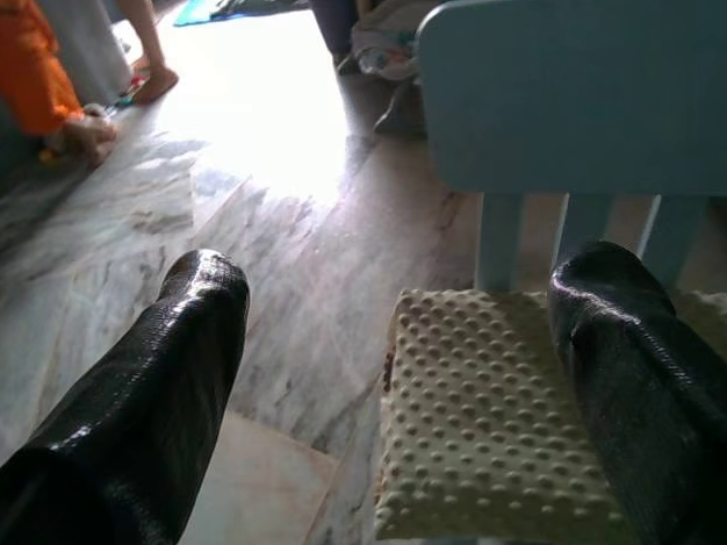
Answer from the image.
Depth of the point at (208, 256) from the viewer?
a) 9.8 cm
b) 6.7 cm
a
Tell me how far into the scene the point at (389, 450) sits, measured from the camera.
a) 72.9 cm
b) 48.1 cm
b
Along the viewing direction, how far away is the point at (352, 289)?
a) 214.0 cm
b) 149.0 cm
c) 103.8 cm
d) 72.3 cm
c
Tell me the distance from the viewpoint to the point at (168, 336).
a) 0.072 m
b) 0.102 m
a
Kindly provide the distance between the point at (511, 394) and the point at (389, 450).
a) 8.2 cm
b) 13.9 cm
b
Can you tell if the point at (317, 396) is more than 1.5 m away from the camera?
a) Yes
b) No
b
